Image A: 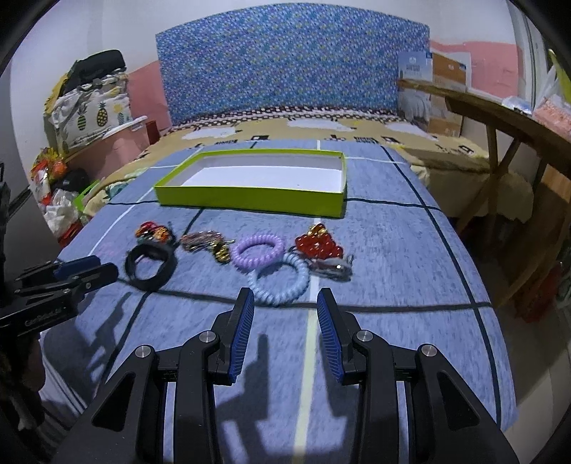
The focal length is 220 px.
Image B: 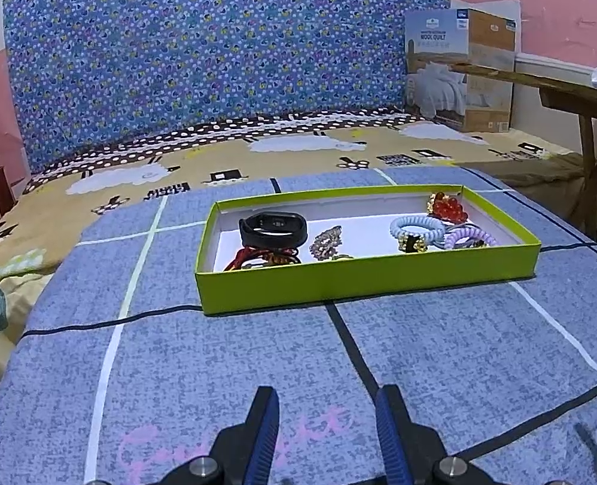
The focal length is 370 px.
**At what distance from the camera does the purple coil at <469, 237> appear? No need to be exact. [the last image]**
0.31 m.

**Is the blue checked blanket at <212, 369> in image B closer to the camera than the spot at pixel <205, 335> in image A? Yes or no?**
No.

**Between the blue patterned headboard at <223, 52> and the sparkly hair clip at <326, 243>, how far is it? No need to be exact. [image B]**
1.29 m.

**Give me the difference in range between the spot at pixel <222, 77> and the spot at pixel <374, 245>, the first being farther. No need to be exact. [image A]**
0.94 m.

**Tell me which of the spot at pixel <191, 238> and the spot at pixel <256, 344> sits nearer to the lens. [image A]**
The spot at pixel <256, 344>.

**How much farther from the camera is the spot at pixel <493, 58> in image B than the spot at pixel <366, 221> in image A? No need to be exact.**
0.94 m.

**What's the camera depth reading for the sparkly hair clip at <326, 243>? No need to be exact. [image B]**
0.33 m.

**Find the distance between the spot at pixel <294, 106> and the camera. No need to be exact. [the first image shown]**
1.31 m.

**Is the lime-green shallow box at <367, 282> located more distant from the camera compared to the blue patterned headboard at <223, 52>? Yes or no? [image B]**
No.

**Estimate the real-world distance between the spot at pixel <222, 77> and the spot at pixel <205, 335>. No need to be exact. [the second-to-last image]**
1.62 m.

